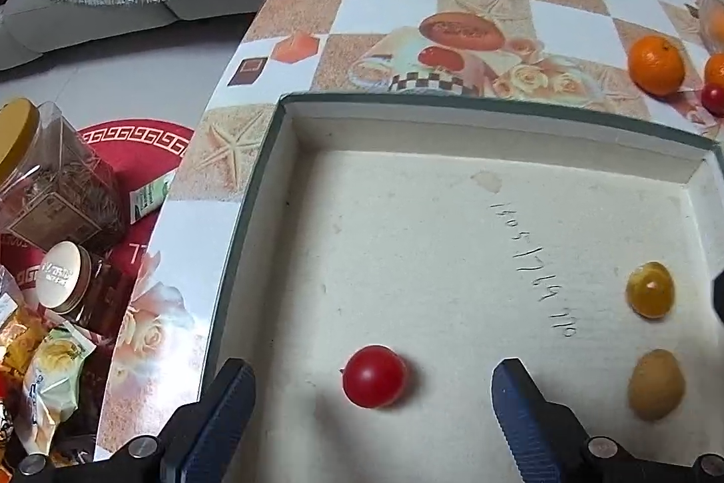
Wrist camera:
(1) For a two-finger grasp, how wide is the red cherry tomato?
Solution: 22mm
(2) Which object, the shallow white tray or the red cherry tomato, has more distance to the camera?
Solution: the shallow white tray
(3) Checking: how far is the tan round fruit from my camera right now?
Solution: 114mm
